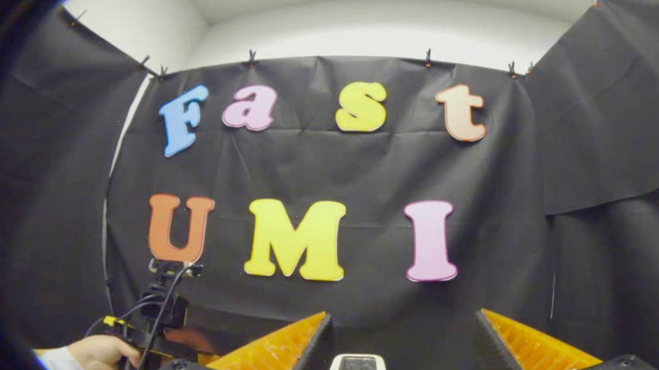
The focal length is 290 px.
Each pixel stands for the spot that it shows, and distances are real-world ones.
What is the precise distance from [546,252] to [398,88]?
984 millimetres

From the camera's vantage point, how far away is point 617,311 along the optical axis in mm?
369

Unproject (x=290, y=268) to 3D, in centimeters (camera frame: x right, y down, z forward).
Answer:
(-14.8, 33.3, 96.9)

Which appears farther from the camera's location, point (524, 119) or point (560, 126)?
point (524, 119)

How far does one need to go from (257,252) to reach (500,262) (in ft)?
2.932

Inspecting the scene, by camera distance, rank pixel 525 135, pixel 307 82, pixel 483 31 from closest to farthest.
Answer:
pixel 525 135
pixel 307 82
pixel 483 31

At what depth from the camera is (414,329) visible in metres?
0.823

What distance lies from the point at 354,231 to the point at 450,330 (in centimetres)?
53.6

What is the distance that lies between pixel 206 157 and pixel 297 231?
54.7 centimetres

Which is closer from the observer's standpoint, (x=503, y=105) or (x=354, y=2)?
(x=503, y=105)

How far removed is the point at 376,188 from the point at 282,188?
358mm

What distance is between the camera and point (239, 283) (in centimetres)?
96.9

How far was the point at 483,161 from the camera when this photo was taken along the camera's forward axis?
94.3cm

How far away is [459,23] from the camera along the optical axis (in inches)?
60.97

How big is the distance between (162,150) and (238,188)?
0.511m

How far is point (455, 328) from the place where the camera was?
2.611ft

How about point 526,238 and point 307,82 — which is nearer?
point 526,238

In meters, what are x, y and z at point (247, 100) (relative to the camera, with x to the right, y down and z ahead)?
(-0.384, -0.426, 1.185)

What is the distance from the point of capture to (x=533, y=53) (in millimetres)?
1356

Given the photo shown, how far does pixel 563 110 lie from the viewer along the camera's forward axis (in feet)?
2.428

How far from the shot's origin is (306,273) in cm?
95.6

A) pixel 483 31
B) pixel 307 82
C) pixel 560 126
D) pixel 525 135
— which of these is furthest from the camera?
pixel 483 31

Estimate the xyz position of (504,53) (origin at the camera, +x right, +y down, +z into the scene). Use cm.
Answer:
(106.0, -102.2, 139.6)
